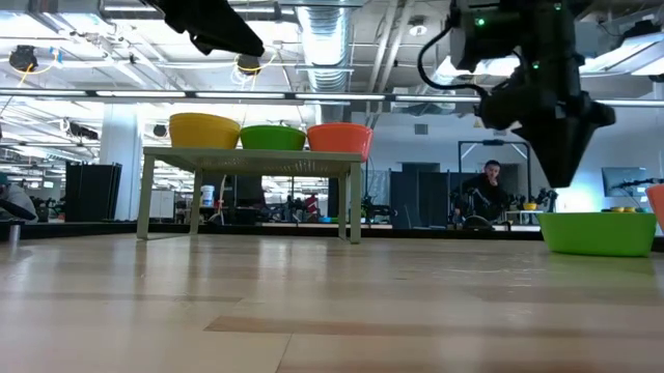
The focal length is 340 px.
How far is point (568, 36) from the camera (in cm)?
36.5
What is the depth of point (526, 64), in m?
0.385
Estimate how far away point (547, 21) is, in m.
0.368
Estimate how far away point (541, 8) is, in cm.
37.1
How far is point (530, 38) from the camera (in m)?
0.379
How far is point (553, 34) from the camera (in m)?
0.365
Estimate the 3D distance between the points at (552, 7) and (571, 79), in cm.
8.2
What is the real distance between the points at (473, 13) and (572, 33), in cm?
10.8
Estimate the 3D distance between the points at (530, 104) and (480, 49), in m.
0.102
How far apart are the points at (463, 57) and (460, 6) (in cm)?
5.9
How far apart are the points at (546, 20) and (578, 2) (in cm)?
4.8
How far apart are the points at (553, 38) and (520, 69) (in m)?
0.042
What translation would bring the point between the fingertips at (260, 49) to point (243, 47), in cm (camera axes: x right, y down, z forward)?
-2.1, -0.5, 0.8
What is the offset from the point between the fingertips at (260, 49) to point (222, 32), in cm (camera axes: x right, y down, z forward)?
-3.3, -0.6, -2.6
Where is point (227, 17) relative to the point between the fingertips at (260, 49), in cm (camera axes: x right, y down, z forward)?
-2.8, -2.1, -2.7
